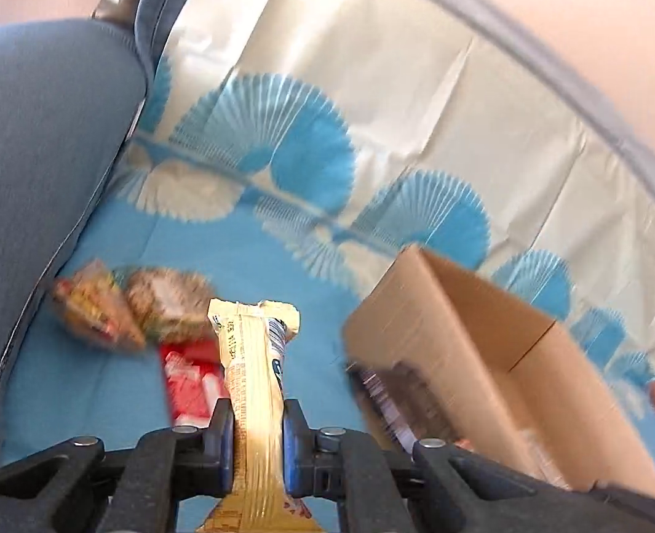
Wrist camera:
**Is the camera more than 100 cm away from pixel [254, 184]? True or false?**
false

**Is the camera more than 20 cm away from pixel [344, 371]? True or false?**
true

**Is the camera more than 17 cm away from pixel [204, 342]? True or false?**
true

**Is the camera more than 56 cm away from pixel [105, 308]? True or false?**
false

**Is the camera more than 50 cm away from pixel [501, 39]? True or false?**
true

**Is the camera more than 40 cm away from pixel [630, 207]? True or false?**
true

